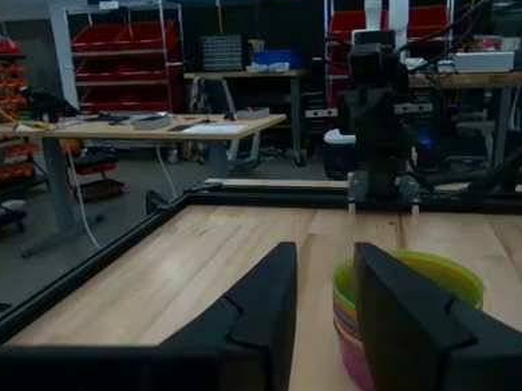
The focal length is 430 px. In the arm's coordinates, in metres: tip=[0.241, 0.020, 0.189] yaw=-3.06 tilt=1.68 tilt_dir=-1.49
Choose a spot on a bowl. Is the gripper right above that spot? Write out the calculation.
Bowl: at (438, 268)
Spot straight below the gripper: below the picture
Gap right in the picture ≈ 0.117 m
Gap up in the picture ≈ 0.251 m
Picture right, in the arm's axes = (cos(yaw), sin(yaw)) = (cos(-3.06), sin(-3.06)) = (-0.997, -0.082)
Picture up, in the arm's axes = (-sin(yaw), cos(yaw)) = (0.082, -0.997)
Move = gap right × picture right + gap up × picture up = 0.117 × (-0.997, -0.082) + 0.251 × (0.082, -0.997) = (-0.096, -0.260) m
Target = tip + move = (0.241, 0.020) + (-0.096, -0.260) = (0.145, -0.240) m
Length of the move = √((-0.096)² + (-0.260)²) = 0.277 m
Lined up (within 0.02 m)? 0.277 ≥ 0.02, so no
